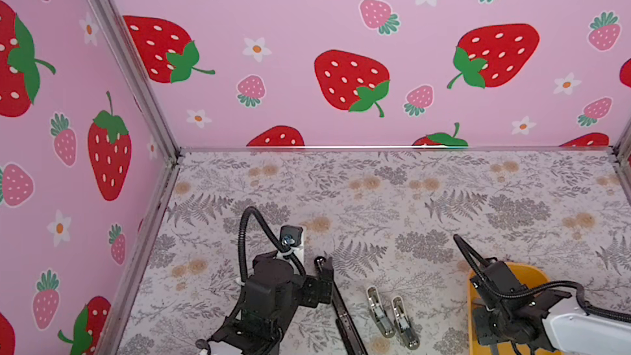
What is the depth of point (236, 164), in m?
1.22
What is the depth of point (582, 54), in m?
1.07
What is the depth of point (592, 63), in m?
1.08
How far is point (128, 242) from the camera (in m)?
1.07
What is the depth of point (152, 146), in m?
1.20
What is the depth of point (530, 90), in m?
1.14
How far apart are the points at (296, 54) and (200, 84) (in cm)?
24.2
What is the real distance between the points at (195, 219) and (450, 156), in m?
0.65
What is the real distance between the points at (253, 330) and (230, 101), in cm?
66.6
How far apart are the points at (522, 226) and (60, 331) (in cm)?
94.6
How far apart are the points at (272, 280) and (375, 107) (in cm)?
63.6
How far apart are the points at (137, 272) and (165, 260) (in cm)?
8.2
